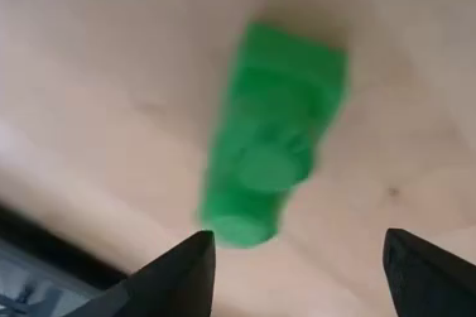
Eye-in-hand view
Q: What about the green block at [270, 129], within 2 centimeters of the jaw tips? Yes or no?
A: No
